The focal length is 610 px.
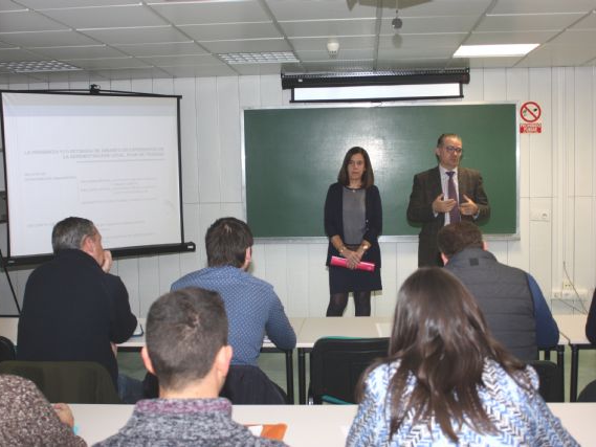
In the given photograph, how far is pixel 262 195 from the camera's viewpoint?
5.99 metres

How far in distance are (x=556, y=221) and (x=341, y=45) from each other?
278cm

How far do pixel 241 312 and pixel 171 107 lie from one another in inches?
146

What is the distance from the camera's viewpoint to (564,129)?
5744 millimetres

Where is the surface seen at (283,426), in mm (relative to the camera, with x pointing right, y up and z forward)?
(-48, -663, 1998)

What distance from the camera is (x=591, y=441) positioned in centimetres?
186

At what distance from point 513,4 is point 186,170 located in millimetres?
3535

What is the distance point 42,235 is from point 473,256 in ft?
13.2

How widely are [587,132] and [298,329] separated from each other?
386 cm

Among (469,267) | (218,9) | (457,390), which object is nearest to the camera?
(457,390)

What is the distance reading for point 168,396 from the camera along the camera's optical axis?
127cm

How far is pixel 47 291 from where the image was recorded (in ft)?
8.94

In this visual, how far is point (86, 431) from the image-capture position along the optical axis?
206 cm

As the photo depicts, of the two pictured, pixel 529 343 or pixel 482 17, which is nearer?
pixel 529 343

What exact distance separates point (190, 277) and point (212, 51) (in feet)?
9.14

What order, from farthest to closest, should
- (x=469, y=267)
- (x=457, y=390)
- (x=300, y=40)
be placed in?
(x=300, y=40)
(x=469, y=267)
(x=457, y=390)

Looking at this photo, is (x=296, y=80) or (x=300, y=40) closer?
(x=300, y=40)

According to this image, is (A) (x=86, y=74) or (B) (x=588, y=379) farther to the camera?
(A) (x=86, y=74)

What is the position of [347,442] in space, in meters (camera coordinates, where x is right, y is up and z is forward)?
(0.12, -0.54, 1.49)

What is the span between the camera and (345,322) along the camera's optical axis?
140 inches

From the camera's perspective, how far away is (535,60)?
536cm

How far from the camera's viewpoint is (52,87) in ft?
20.4

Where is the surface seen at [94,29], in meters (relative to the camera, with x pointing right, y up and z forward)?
(-1.37, 1.31, 4.16)
